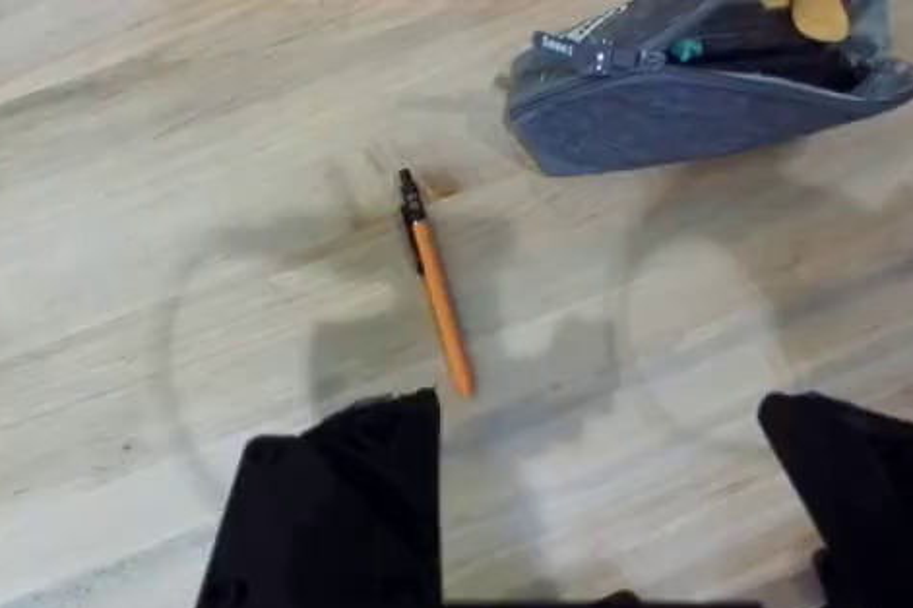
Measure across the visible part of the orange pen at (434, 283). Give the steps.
Real size ≈ 14.5 cm
Edges: (400, 172), (469, 396)
Size in pixels = √((469 - 400)² + (396 - 172)²) = 234 px
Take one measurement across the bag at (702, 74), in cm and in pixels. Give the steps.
Real size ≈ 23.8 cm
Edges: (508, 101), (886, 49)
Size in pixels = √((886 - 508)² + (101 - 49)²) = 382 px
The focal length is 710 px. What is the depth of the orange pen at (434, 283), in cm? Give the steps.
Depth = focal length · real size / size in pixels = 710 · 14.5 / 234 = 44.0 cm
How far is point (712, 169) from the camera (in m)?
0.46
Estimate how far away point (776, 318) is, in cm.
47.5
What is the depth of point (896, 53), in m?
0.47
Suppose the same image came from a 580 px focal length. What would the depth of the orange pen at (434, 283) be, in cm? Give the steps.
Depth = focal length · real size / size in pixels = 580 · 14.5 / 234 = 35.9 cm
